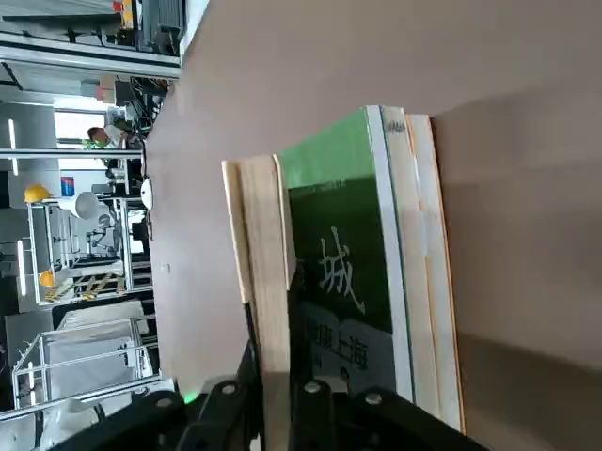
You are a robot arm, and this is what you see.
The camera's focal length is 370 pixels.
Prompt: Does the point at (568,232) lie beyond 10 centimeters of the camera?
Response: yes

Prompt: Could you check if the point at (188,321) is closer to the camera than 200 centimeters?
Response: yes

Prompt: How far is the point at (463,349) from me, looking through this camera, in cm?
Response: 19.2 centimeters

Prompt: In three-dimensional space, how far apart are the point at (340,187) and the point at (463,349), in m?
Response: 0.109 meters

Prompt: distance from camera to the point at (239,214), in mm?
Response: 126 millimeters

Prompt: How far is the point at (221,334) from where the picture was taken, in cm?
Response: 66.8 centimeters

